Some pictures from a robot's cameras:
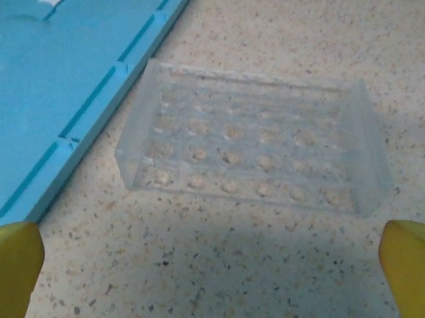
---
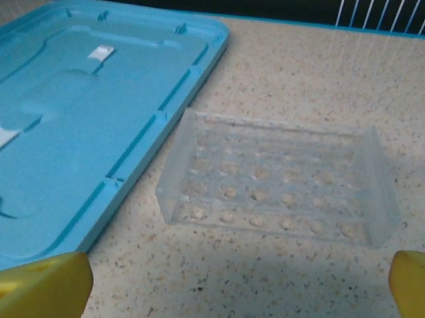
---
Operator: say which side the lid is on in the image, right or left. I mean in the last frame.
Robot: left
